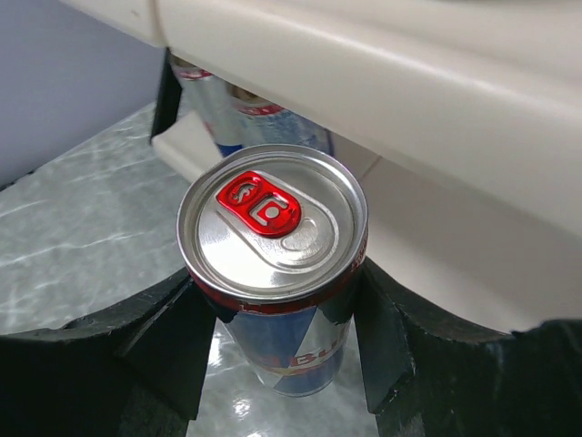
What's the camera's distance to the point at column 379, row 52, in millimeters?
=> The camera is 77 millimeters from the point at column 379, row 52.
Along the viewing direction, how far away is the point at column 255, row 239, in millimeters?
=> The camera is 93 millimeters from the point at column 255, row 239.
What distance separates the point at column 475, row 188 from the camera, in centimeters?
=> Estimated at 7.3 centimeters.
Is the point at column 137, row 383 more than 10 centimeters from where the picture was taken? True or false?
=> false
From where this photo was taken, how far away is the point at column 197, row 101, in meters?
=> Looks like 0.251 meters.
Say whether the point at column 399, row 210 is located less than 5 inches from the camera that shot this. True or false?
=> false
